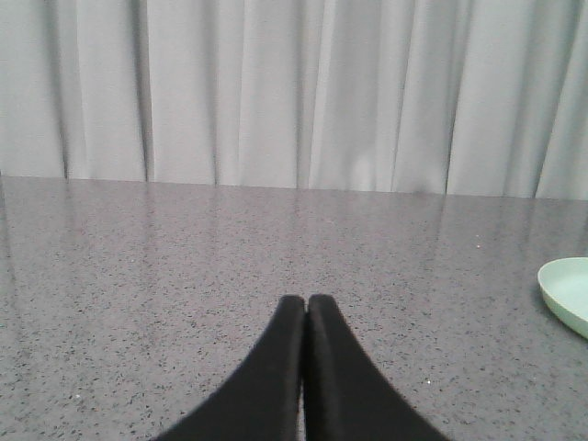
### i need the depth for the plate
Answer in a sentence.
In this image, the depth of the plate is roughly 45.1 centimetres.

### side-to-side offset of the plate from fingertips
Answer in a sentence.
The TCP must translate sideways to align with the plate, by 27.9 centimetres right.

